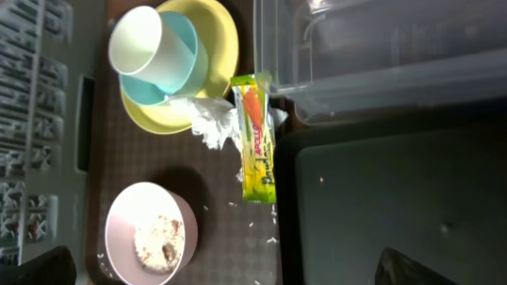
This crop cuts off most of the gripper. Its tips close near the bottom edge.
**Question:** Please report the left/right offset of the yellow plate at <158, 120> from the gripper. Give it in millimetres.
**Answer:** That's 86 millimetres to the left.

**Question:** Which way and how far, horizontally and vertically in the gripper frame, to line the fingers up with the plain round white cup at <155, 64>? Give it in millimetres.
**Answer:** Move the gripper 72 millimetres to the left and 30 millimetres up.

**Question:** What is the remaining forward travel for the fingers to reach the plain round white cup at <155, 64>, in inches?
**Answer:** Approx. 10.5 inches.

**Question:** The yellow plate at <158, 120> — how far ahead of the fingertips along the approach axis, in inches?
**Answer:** I'd say 12.8 inches.

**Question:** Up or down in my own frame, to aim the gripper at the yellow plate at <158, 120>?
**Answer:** In the gripper frame, pointing straight at the yellow plate at <158, 120> requires the gripper to move down.

